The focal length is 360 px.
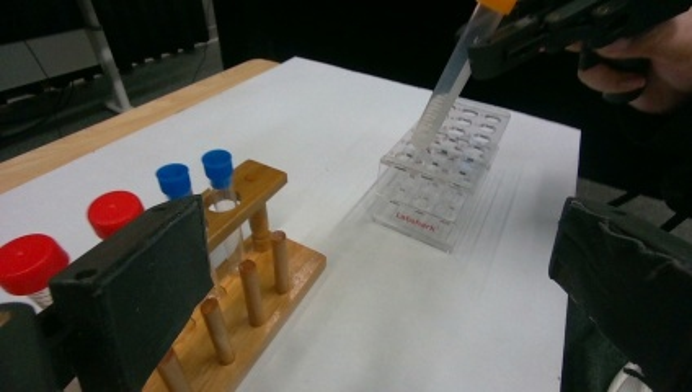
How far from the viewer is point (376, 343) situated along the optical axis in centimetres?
24.7

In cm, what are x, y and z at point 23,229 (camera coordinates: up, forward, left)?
(-2.9, 31.2, 28.6)

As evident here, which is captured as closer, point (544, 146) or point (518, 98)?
point (544, 146)

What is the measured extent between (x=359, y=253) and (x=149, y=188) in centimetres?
22.8

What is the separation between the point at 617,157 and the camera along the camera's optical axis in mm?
1195

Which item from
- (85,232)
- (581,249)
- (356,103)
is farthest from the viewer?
(356,103)

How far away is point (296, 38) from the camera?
130.9cm

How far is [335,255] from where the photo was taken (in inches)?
12.08

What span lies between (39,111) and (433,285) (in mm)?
2166

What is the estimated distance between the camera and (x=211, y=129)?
459 mm

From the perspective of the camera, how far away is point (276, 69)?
2.067 feet

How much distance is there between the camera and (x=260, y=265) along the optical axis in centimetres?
27.6

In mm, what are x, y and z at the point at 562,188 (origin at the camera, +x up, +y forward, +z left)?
(9, 396, -243)

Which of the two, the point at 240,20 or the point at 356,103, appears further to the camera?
the point at 240,20

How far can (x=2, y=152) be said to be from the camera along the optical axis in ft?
4.748

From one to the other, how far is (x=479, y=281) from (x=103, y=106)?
2070 millimetres

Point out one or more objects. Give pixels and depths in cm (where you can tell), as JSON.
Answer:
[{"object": "clear plastic tray", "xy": [446, 175]}, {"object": "brown wooden tube rack", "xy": [243, 276], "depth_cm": 20.3}]

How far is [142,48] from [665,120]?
2571mm
